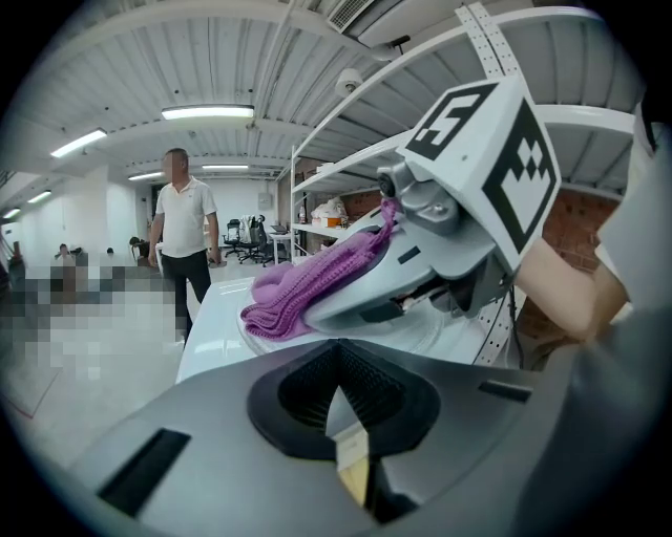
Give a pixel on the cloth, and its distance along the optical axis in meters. 305,290, 0.12 meters
